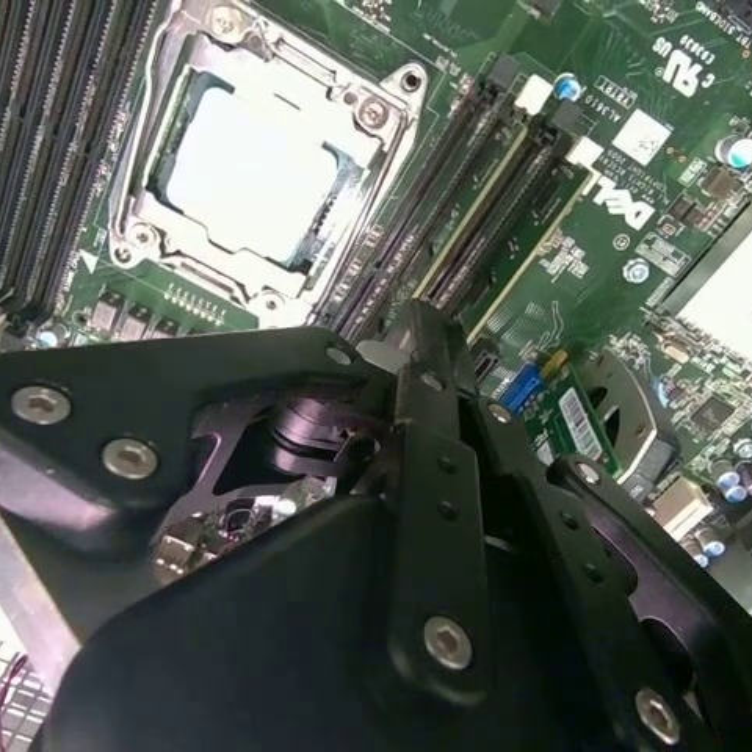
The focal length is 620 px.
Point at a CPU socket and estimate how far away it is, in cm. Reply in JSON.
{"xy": [267, 149], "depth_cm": 18.2}
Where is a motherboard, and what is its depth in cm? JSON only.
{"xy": [635, 188], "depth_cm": 18.9}
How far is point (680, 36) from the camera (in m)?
0.168
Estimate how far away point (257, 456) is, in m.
0.110
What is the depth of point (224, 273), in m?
0.205
